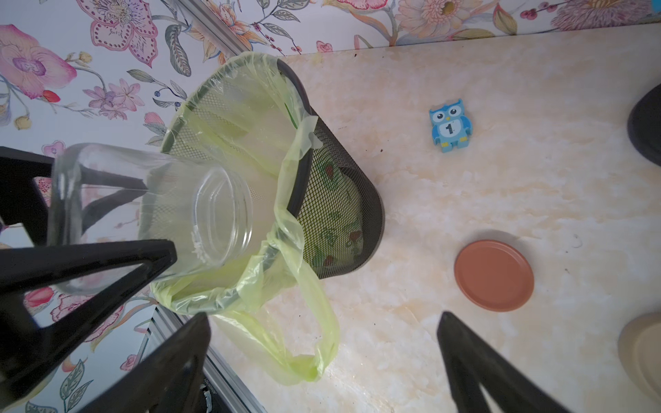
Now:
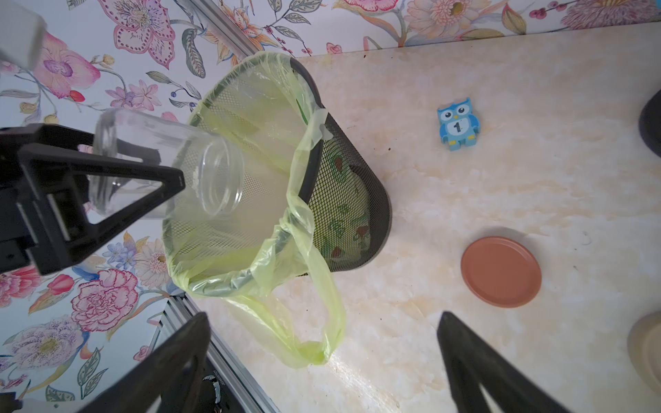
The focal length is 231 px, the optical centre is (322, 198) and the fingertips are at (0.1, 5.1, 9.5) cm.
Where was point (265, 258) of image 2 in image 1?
[252, 277]
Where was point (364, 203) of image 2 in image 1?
[355, 208]
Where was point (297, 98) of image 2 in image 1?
[285, 102]
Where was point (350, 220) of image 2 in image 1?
[342, 226]
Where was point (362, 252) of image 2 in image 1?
[354, 257]
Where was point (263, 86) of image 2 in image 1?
[250, 88]
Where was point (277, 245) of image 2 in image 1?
[264, 262]
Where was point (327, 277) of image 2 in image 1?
[318, 290]
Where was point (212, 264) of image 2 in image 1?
[195, 279]
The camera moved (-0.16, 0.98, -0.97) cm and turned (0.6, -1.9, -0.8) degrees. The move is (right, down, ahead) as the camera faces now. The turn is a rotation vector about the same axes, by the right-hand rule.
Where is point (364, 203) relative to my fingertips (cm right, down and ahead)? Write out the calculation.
Same point in image 1: (355, 208)
Lens distortion: small
Corrected for the turn = (355, 208) rotated by (-0.6, 1.9, 0.8) degrees = (363, 211)
Disparity in y = 211 − 203 = 8 px, too small to triangulate
Depth by eye ≈ 31.8 cm
Right of the camera = (x − centre x) × depth / focal length = (364 − 322) × 31.8 / 231 = 5.8 cm
Down from the camera = (y − centre y) × depth / focal length = (203 − 198) × 31.8 / 231 = 0.7 cm
From the fingertips = (right, down, depth) − fingertips = (5.8, 0.7, 31.8) − (0.1, 5.1, 9.5) = (5.7, -4.4, 22.3) cm
Between the fingers? no
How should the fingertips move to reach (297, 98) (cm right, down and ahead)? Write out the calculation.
Same point in image 1: (285, 102)
Lens distortion: small
Corrected for the turn = (285, 102) rotated by (-0.6, 1.9, 0.8) degrees = (294, 105)
Disparity in y = 105 − 98 = 7 px, too small to triangulate
Depth by eye ≈ 23.1 cm
Right of the camera ≈ -2.6 cm
Down from the camera ≈ -9.2 cm
From the fingertips = (right, down, depth) − fingertips = (-2.6, -9.2, 23.1) − (0.1, 5.1, 9.5) = (-2.7, -14.3, 13.6) cm
Between the fingers? no
